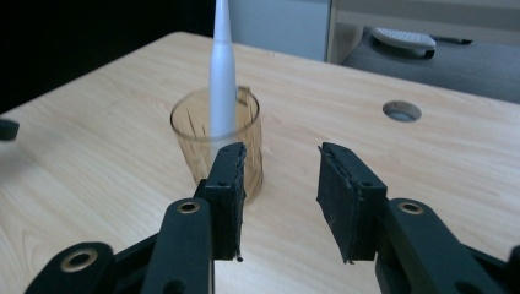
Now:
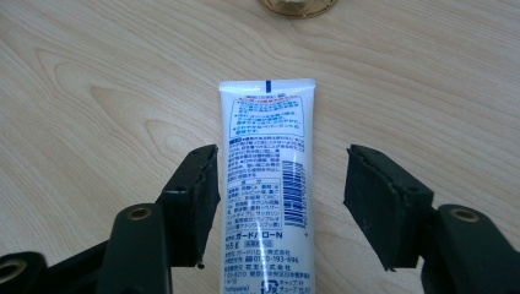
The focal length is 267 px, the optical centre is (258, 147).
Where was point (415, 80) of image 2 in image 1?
[308, 265]
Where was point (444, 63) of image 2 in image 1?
[331, 249]
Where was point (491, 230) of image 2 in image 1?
on the gripper
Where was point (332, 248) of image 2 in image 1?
out of view
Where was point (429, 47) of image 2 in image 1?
[321, 234]
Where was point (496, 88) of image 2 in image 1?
[367, 273]
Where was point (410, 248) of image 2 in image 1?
on the gripper
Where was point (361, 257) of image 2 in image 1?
out of view
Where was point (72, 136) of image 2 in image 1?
out of view
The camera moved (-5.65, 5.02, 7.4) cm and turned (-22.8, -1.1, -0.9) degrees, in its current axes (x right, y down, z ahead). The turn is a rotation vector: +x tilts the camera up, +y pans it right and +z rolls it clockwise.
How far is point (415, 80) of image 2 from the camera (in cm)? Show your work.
Same point in image 1: (308, 265)
Lens distortion: small
With the camera's turn undone = (308, 265) rotated by (22.8, 1.1, 0.9) degrees = (308, 153)
Parallax in x = 308 - 415 = -107 px
Pixels from centre = 308 - 258 = 50 px
Depth = (focal length * move right - pixels from centre * move ahead) / parallax = (267 * (-5.65) - 50 * 7.4) / (-107) = (-1508.55 - 370) / (-107) = -1878.55 / (-107) = 17.6 cm
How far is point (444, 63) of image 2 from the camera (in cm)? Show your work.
Same point in image 1: (331, 249)
Lens distortion: small
With the camera's turn undone = (331, 249) rotated by (22.8, 1.1, 0.9) degrees = (331, 139)
Parallax in x = 331 - 444 = -113 px
Pixels from centre = 331 - 258 = 73 px
Depth = (focal length * move right - pixels from centre * move ahead) / parallax = (267 * (-5.65) - 73 * 7.4) / (-113) = (-1508.55 - 540.2) / (-113) = -2048.75 / (-113) = 18.1 cm
